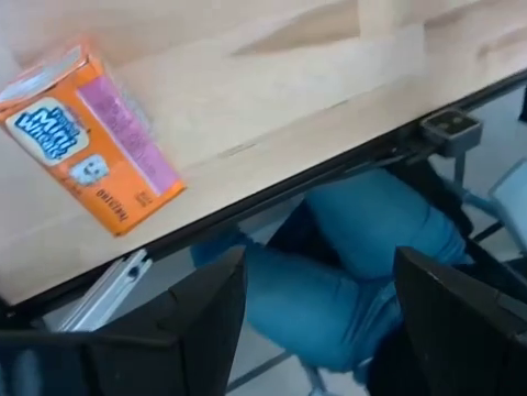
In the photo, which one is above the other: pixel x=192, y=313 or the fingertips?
the fingertips

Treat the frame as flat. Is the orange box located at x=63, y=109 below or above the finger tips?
above

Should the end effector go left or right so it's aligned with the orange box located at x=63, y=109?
left

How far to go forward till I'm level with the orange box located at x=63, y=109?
approximately 4.4 centimeters

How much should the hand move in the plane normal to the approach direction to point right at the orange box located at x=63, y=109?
10.0 centimeters left, 4.2 centimeters up

